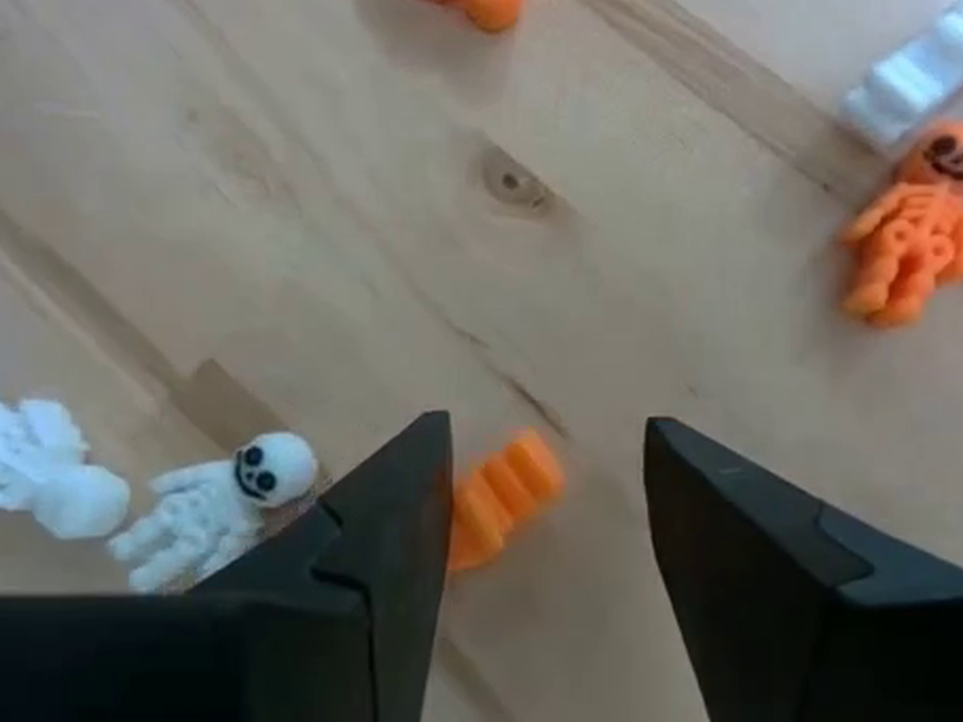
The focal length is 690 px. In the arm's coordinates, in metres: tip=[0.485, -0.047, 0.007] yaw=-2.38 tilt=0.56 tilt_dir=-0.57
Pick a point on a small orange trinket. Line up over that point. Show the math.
Small orange trinket: pixel (502, 496)
Going straight down, the gripper lands at: (563, 454)
Offset right in the picture ≈ -0.010 m
Offset up in the picture ≈ -0.007 m
Picture right, in the arm's axes = (cos(yaw), sin(yaw)) = (cos(-2.38), sin(-2.38)) = (-0.724, -0.690)
Picture up, in the arm's axes = (-sin(yaw), cos(yaw)) = (0.690, -0.724)
Move = offset right · picture right + offset up · picture up = -0.010 · (-0.724, -0.690) + (-0.007) · (0.690, -0.724) = (0.002, 0.012) m
Target = tip + move = (0.485, -0.047) + (0.002, 0.012) = (0.487, -0.035) m
Distance to move = √(0.002² + 0.012²) = 0.012 m
Lined up to begin with (within 0.02 m)? 0.012 < 0.02, so yes
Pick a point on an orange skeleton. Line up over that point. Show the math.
Orange skeleton: pixel (915, 227)
Going straight down, the gripper lands at: (563, 454)
Offset right in the picture ≈ 0.058 m
Offset up in the picture ≈ 0.035 m
Picture right, in the arm's axes = (cos(yaw), sin(yaw)) = (cos(-2.38), sin(-2.38)) = (-0.724, -0.690)
Picture up, in the arm's axes = (-sin(yaw), cos(yaw)) = (0.690, -0.724)
Move = offset right · picture right + offset up · picture up = 0.058 · (-0.724, -0.690) + 0.035 · (0.690, -0.724) = (-0.018, -0.065) m
Target = tip + move = (0.485, -0.047) + (-0.018, -0.065) = (0.467, -0.112) m
Distance to move = √((-0.018)² + (-0.065)²) = 0.067 m
Lined up to begin with (within 0.02 m)? 0.067 ≥ 0.02, so no
